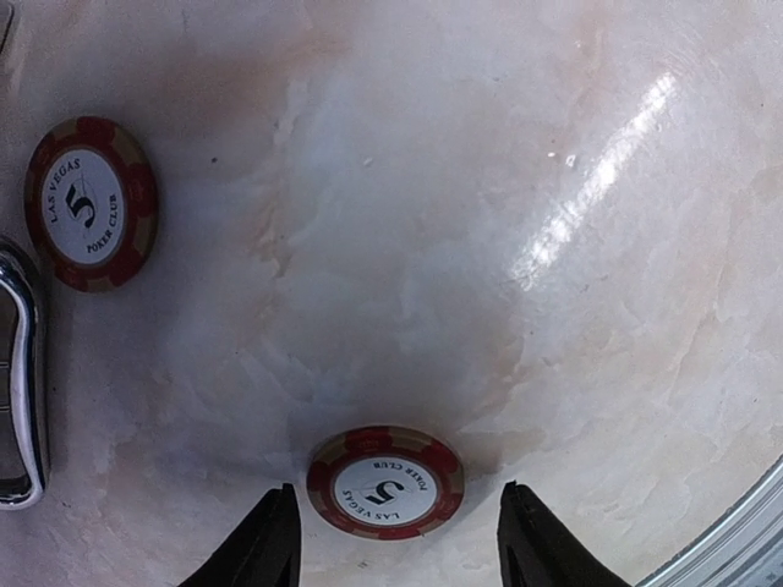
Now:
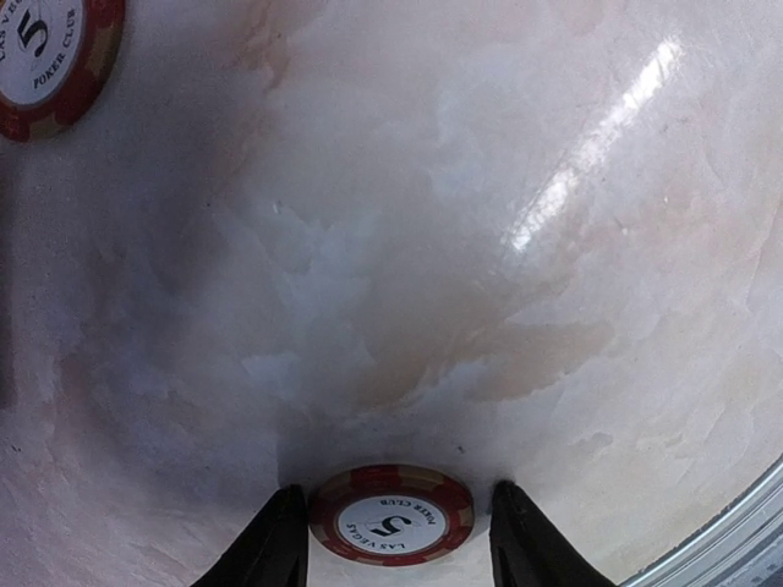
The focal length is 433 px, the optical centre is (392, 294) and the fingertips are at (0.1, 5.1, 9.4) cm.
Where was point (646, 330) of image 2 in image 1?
[574, 432]
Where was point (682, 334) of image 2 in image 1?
[607, 432]
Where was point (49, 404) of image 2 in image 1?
[103, 475]
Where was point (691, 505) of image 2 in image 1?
[640, 555]
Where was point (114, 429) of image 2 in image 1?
[159, 496]
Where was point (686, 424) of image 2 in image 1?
[621, 495]
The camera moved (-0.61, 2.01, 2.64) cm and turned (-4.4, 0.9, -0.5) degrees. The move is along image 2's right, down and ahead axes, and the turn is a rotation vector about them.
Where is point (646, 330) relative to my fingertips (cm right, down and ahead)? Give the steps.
In image 1: (574, 432)
Lens distortion: too large to triangulate
Depth by eye ≈ 7.5 cm
Right of the camera ≈ 5.0 cm
Down from the camera ≈ 0.7 cm
Offset = (right, down, depth) − fingertips = (5.0, 0.7, 7.5) − (0.1, 5.1, 9.4) = (4.9, -4.4, -1.9) cm
Would closing now pinch that exact spot? no
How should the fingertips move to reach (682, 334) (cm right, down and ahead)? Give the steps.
In image 1: (607, 432)
Lens distortion: too large to triangulate
Depth by eye ≈ 7.5 cm
Right of the camera ≈ 6.0 cm
Down from the camera ≈ 0.8 cm
Offset = (right, down, depth) − fingertips = (6.0, 0.8, 7.5) − (0.1, 5.1, 9.4) = (5.9, -4.3, -1.9) cm
Would closing now pinch that exact spot? no
